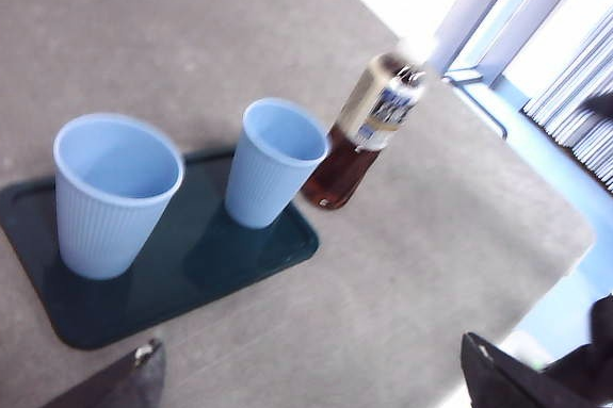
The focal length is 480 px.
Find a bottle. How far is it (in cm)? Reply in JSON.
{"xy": [386, 92], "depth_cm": 46.2}
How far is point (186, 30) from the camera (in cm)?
69.4
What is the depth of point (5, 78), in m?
0.490
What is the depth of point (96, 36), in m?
0.595
